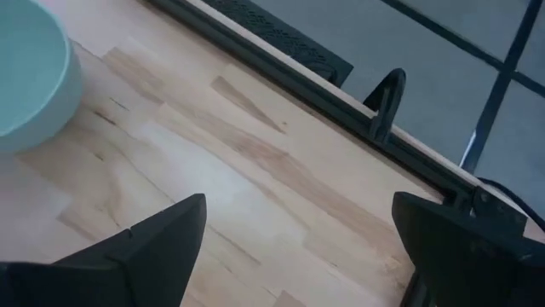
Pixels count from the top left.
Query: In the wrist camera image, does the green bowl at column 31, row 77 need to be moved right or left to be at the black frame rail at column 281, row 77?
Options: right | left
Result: right
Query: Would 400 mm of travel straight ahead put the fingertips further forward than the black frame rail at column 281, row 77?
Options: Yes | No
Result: Yes
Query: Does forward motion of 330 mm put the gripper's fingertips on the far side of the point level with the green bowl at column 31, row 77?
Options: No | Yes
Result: Yes
